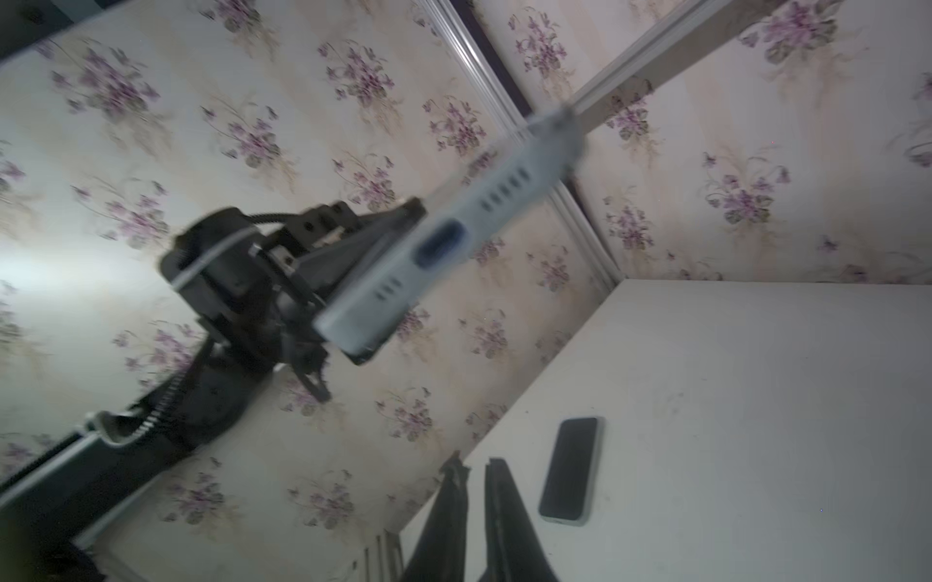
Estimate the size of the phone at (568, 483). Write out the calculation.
Real size ≈ 14.6 cm
Edge pixels: (561, 523), (582, 418)
Size in the image = sqrt((582 - 561)^2 + (523 - 418)^2) = 107 px
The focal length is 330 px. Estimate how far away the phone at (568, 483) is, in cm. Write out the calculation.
Depth = focal length * real size / size in the image = 330 * 14.6 / 107 = 45.0 cm
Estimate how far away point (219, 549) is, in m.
0.581
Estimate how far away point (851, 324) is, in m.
0.385
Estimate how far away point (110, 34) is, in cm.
51.3
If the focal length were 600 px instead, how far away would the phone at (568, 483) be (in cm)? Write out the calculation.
Depth = focal length * real size / size in the image = 600 * 14.6 / 107 = 81.9 cm
